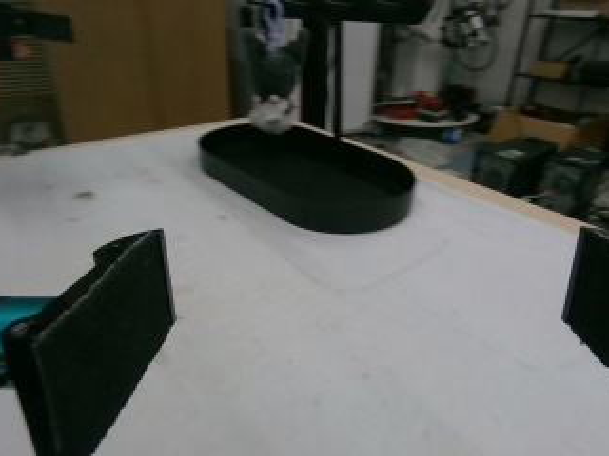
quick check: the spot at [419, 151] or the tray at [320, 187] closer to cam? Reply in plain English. Looks like the tray at [320, 187].
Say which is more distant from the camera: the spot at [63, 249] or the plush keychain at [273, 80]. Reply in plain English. Probably the plush keychain at [273, 80].
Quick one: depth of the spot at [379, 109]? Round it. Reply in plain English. Approximately 296 centimeters.
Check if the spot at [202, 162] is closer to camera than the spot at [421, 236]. no
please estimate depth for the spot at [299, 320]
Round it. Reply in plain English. 27 centimeters, roughly.
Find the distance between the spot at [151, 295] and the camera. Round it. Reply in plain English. The spot at [151, 295] sits about 9 centimeters away.
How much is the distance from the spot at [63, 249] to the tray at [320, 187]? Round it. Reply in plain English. Roughly 26 centimeters in a straight line.
